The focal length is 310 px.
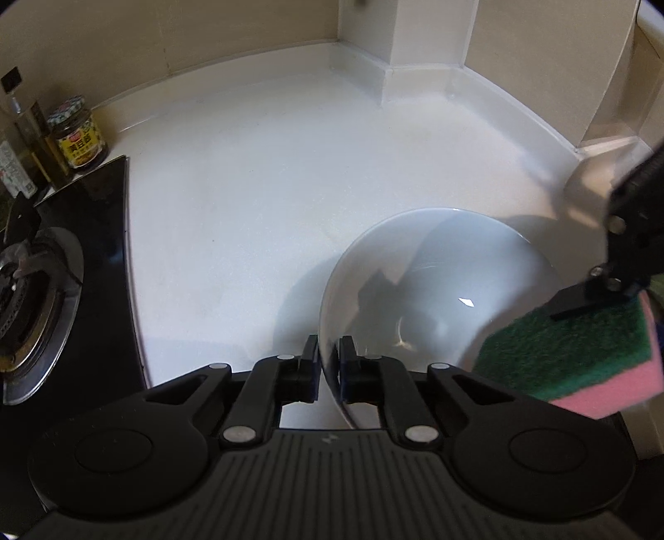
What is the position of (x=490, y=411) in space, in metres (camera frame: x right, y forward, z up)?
(0.038, 0.063, -0.034)

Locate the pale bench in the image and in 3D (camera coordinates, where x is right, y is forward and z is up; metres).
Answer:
[257, 200], at (-0.072, 0.286, 0.068)

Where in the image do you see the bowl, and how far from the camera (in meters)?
(439, 287), 0.184 meters

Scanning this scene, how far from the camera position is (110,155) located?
0.330 metres

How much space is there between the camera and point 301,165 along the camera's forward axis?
31.4cm

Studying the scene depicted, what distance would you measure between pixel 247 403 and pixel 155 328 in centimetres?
18.4

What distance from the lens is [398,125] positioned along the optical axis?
36.5 centimetres

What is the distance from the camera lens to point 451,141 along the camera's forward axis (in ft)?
1.162

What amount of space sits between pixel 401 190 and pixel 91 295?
1.032 feet

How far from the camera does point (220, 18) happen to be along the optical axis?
30.8 cm

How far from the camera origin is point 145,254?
0.250 m

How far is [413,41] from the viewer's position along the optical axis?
0.329 meters

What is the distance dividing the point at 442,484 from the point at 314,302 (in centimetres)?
19.0

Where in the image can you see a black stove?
[46,283]

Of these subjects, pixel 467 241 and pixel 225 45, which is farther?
pixel 225 45

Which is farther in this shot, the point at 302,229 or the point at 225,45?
the point at 225,45

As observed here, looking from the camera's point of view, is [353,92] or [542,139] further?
[353,92]

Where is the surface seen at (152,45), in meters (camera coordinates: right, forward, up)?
(-0.251, 0.289, 0.315)

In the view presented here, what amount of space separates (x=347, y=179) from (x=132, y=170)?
0.864 feet

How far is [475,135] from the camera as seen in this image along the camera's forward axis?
36.7 centimetres

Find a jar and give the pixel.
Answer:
(79, 139)
